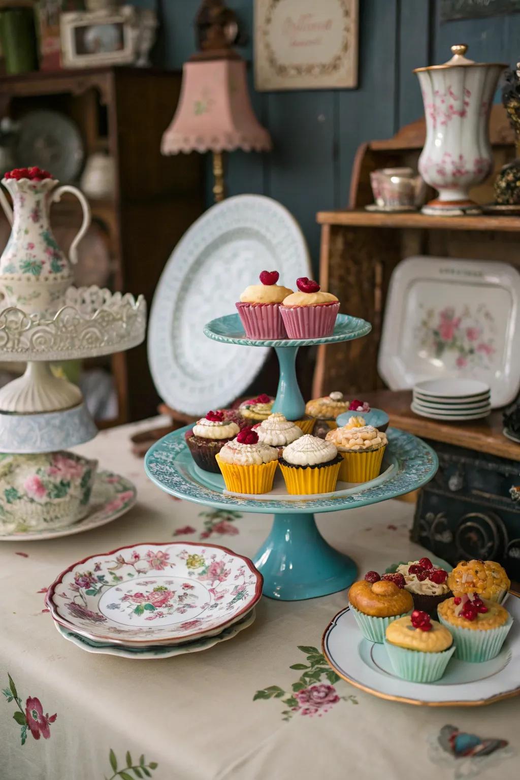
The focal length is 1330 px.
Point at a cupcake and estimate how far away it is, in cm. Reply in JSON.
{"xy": [419, 647], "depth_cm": 121.3}
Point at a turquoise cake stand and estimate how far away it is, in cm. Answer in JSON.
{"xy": [295, 516], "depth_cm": 146.9}
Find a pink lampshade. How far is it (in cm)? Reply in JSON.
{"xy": [214, 110], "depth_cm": 212.7}
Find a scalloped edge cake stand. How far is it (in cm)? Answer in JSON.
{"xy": [295, 527], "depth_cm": 147.5}
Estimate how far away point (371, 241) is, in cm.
185.6
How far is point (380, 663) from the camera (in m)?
1.259
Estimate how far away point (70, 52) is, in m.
2.471
